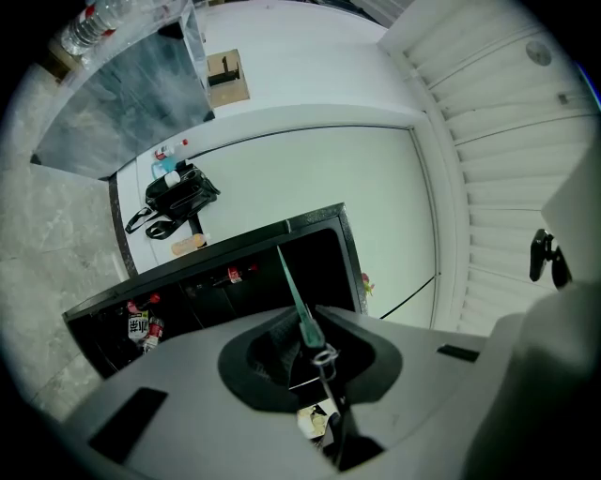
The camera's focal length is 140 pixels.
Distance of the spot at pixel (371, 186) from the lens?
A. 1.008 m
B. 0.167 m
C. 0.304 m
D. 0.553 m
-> A
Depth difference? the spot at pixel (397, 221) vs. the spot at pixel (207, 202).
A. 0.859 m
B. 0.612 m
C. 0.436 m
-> C
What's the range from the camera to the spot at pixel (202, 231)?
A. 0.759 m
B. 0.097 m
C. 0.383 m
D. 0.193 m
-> A
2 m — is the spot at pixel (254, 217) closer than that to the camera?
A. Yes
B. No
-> A
